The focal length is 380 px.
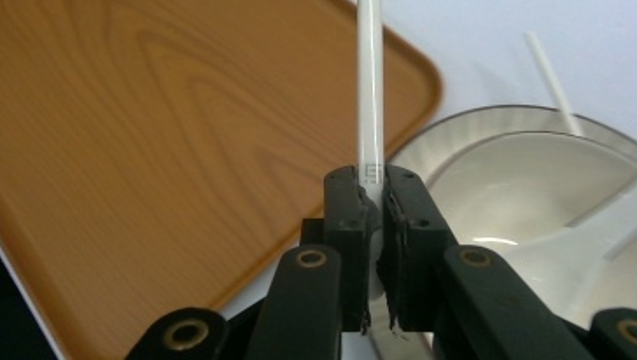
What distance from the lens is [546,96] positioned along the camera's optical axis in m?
0.247

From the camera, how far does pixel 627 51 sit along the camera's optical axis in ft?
0.843

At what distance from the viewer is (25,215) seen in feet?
0.770

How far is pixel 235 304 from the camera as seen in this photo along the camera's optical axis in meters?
0.206

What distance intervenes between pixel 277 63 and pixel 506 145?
16.6 centimetres

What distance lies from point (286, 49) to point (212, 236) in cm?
14.0

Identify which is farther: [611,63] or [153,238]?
[611,63]

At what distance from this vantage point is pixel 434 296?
0.250 feet

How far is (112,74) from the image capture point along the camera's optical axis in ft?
0.894

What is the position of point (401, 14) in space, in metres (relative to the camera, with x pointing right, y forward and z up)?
(0.063, 0.283, 0.125)

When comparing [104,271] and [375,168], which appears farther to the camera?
[104,271]

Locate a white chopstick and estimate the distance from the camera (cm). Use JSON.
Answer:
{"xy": [370, 79], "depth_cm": 9.5}

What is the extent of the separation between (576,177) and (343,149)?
125 millimetres

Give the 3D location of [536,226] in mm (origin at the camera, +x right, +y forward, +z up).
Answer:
(110, 186, -23)

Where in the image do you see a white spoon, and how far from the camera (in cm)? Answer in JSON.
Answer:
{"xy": [615, 217], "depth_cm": 14.7}

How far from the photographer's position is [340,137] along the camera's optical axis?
240 mm

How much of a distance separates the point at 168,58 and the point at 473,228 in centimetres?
23.2

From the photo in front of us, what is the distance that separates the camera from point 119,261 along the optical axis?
0.720 feet

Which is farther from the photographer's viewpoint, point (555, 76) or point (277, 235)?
point (555, 76)
